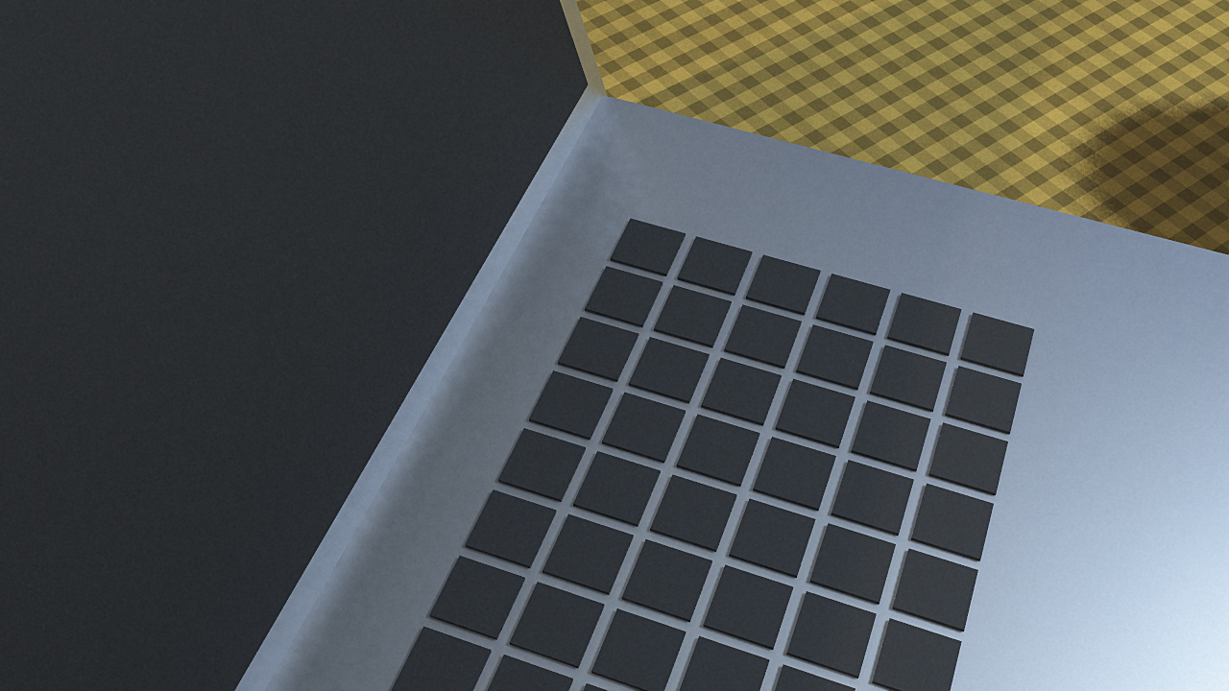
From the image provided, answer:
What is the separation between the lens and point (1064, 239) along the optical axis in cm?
38.4

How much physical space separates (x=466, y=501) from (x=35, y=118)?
13.6 centimetres

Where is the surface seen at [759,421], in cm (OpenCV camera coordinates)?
(3.5, 1.9, 34.2)

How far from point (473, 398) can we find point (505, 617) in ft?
0.20

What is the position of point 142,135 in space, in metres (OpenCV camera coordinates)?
(-0.085, -0.038, 0.252)

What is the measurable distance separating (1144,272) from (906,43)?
121 mm

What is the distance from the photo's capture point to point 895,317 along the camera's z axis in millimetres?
364

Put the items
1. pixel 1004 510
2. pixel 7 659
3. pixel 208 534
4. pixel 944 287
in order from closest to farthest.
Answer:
pixel 7 659 → pixel 208 534 → pixel 1004 510 → pixel 944 287

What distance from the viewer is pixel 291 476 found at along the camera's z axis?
0.980 feet

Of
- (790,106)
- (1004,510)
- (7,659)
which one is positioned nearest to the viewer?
(7,659)

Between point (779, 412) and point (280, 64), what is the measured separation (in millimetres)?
144

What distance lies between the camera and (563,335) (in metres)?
0.36

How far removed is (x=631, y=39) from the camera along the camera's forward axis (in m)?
0.46

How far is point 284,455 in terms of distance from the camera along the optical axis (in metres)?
0.30

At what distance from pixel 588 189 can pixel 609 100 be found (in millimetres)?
38

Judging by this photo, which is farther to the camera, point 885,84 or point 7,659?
point 885,84

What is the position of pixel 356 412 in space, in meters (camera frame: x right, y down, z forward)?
(-0.058, 0.015, 0.318)

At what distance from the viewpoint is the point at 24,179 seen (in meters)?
0.23

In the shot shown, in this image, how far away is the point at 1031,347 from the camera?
360 millimetres

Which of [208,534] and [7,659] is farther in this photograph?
[208,534]

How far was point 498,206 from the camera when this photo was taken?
0.37 metres

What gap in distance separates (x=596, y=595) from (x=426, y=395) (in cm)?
6.9

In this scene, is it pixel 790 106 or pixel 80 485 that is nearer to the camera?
pixel 80 485
